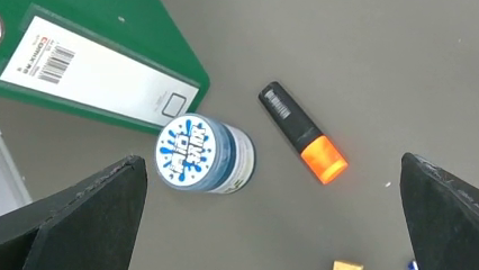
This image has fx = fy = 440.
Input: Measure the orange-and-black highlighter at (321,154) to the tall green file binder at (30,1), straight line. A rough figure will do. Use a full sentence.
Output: The direct distance between the orange-and-black highlighter at (321,154) and the tall green file binder at (30,1) works out to 0.24 meters.
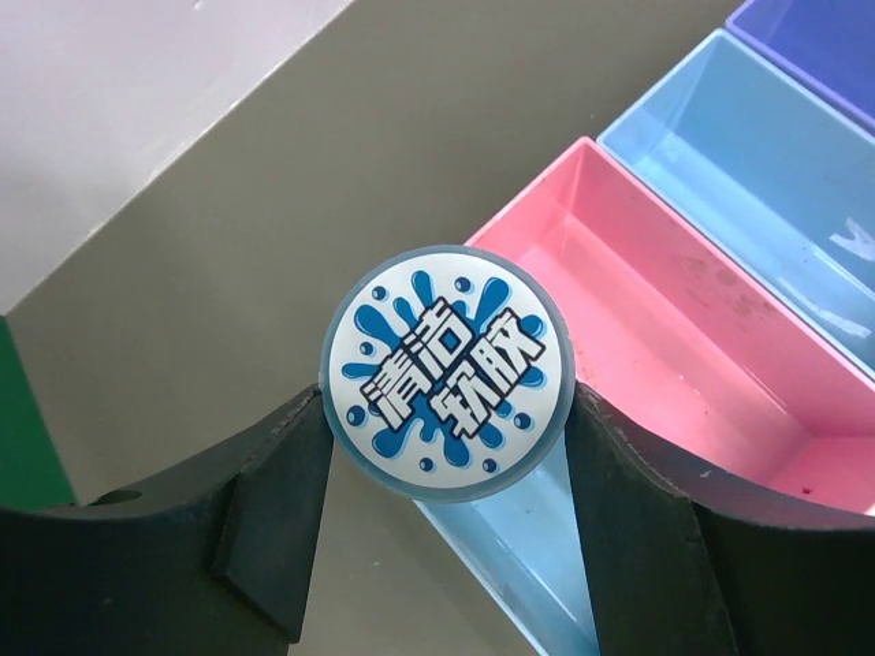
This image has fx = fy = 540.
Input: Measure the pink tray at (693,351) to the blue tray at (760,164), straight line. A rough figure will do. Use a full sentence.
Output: The direct distance between the pink tray at (693,351) and the blue tray at (760,164) works out to 0.09 meters.
